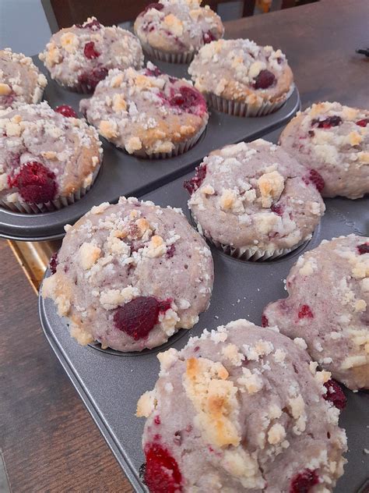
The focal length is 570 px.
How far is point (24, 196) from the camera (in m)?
0.330
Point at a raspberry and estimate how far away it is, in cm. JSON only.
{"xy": [139, 316], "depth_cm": 28.6}
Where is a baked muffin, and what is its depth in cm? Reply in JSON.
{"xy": [131, 276], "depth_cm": 29.6}
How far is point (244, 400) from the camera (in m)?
0.253
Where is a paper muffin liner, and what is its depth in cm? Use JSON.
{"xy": [244, 106], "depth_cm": 39.5}
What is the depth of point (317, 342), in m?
0.285
